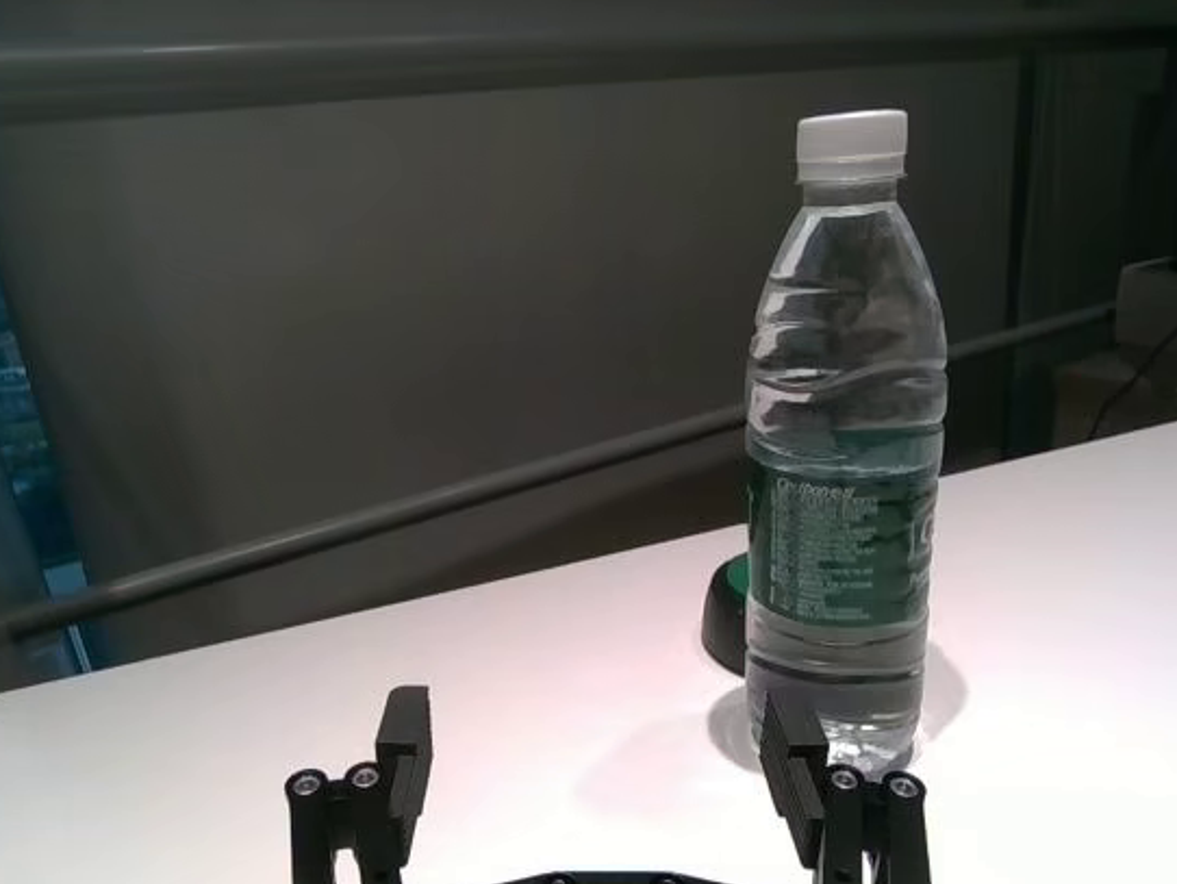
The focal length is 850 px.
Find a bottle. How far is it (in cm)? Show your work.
Location: (848, 352)
Opposite edges: (747, 442), (940, 444)
Size in pixels = √((940 - 747)² + (444 - 442)²) = 193 px
True size ≈ 5.5 cm
Distance = focal length · true size / size in pixels = 850 · 5.5 / 193 = 24.2 cm
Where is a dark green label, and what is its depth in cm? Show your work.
Location: (837, 546)
Opposite edges: (751, 542), (930, 553)
Size in pixels = √((930 - 751)² + (553 - 542)²) = 179 px
True size ≈ 5.4 cm
Distance = focal length · true size / size in pixels = 850 · 5.4 / 179 = 25.6 cm
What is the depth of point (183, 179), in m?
0.73
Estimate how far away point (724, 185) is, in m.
0.99
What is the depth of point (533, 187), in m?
0.88
